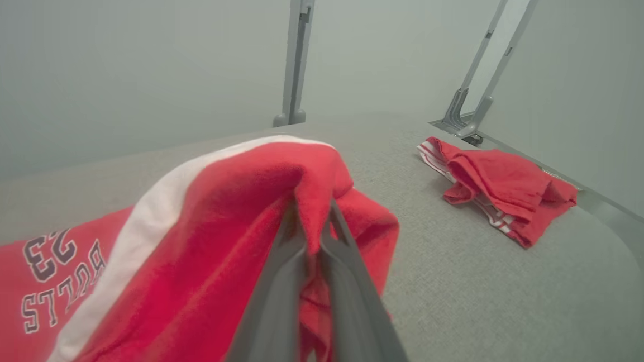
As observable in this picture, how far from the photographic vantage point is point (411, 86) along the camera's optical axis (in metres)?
1.11

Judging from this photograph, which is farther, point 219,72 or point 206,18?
point 219,72

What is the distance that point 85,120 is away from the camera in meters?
0.51

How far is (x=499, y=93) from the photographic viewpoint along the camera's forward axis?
36.04 inches

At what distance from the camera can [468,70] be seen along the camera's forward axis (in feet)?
4.30

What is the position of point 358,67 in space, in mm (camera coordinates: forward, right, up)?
(877, 115, 361)

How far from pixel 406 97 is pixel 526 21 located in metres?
0.45

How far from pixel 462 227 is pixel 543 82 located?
2.532 feet

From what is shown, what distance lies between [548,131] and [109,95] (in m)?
1.13

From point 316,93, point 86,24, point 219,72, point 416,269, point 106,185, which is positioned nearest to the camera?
point 416,269

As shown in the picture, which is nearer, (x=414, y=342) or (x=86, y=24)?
(x=414, y=342)

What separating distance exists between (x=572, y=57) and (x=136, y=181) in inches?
40.24

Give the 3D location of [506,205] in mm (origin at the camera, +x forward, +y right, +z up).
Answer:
(315, 213, -29)

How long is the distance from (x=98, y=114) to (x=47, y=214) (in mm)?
388

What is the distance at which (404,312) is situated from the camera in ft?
0.69

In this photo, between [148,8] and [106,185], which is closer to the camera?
[106,185]

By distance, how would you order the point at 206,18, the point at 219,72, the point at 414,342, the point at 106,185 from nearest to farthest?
the point at 414,342
the point at 106,185
the point at 206,18
the point at 219,72

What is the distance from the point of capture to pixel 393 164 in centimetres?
38.5

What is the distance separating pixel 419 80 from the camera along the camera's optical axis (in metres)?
1.12

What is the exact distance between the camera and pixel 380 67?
3.071 feet

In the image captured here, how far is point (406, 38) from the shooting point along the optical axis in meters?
0.93

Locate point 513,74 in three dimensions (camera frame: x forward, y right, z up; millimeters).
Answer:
(861, 604, 338)

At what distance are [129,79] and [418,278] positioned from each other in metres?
0.61
